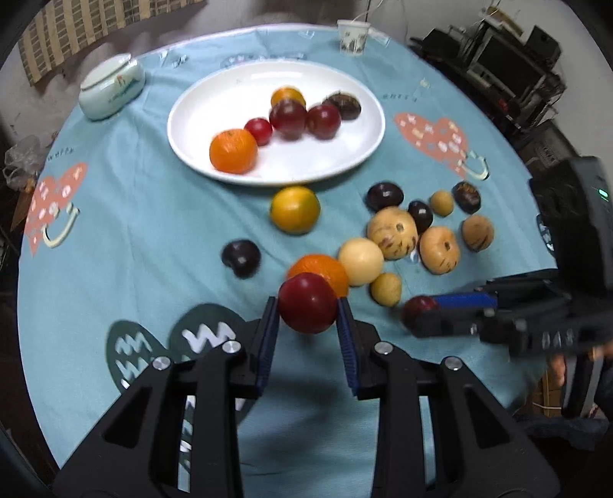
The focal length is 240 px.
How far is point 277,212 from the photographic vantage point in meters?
0.18

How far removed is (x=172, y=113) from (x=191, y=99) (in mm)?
42

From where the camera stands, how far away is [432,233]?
193 millimetres

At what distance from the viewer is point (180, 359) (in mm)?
145

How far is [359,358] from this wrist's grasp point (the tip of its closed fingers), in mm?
59

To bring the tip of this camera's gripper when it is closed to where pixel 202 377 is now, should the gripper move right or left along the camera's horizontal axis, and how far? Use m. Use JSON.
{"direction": "left", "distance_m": 0.032}

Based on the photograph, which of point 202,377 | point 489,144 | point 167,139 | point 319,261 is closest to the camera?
point 202,377

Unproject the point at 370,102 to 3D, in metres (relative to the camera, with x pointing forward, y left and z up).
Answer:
(0.256, -0.082, 0.181)

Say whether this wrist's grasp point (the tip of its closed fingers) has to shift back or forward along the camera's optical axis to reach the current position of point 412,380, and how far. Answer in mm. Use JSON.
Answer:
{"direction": "back", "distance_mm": 71}

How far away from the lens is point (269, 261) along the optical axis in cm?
18.9

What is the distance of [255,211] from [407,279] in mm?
149

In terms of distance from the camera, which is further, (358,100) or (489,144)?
(489,144)

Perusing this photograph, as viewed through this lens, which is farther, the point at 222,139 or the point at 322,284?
the point at 222,139

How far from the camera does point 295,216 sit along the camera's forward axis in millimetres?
180

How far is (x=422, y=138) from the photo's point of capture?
0.28 meters

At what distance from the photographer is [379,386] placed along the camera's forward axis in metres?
0.06

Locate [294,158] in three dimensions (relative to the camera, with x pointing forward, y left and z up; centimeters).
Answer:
(23.0, 1.2, 8.6)

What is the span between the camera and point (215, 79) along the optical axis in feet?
0.84

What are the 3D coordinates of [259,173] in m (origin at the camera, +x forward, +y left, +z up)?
(0.217, 0.046, 0.067)

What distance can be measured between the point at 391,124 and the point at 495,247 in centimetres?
21.9

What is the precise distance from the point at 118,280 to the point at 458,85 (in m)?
1.34

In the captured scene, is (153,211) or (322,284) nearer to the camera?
(322,284)

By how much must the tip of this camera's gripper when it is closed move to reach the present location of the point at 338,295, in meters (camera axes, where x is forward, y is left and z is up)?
(0.027, -0.022, -0.001)

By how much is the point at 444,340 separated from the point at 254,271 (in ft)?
0.59

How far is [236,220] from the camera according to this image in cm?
19.9

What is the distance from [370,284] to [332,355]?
0.217 feet

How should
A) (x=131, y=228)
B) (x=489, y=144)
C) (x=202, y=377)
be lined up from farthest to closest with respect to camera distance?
1. (x=489, y=144)
2. (x=131, y=228)
3. (x=202, y=377)
